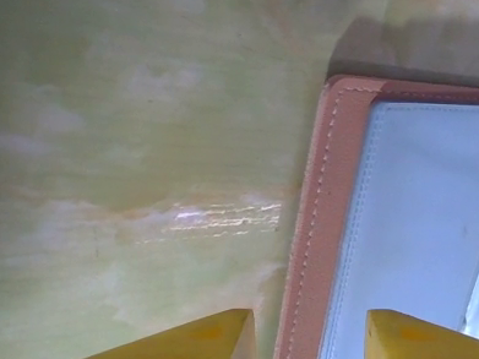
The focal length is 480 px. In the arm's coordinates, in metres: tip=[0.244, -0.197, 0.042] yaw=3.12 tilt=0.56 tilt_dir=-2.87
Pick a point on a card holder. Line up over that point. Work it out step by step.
Card holder: pixel (452, 251)
Going straight down, the gripper lands at: (245, 233)
Gap right in the picture ≈ 0.063 m
Gap up in the picture ≈ -0.019 m
Picture right, in the arm's axes = (cos(yaw), sin(yaw)) = (cos(3.12), sin(3.12)) = (-1.000, 0.022)
Picture up, in the arm's axes = (-sin(yaw), cos(yaw)) = (-0.022, -1.000)
Move = gap right * picture right + gap up * picture up = 0.063 * (-1.000, 0.022) + (-0.019) * (-0.022, -1.000) = (-0.063, 0.020) m
Goal = tip + move = (0.244, -0.197) + (-0.063, 0.020) = (0.181, -0.177) m
Length of the move = sqrt((-0.063)^2 + 0.020^2) = 0.066 m
Lined up already (within 0.02 m)? 0.066 >= 0.02, so no
